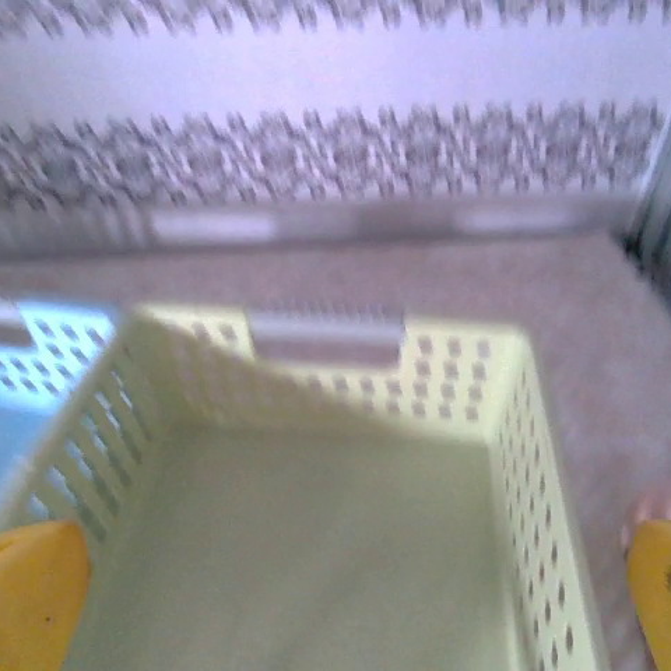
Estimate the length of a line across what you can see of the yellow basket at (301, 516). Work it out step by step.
Real span ≈ 20.5 cm
Opposite edges: (20, 488), (562, 488)
Span in the image = 562 - 20 = 542 px
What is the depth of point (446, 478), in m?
0.30
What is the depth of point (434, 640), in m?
0.24
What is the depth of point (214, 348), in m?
0.30
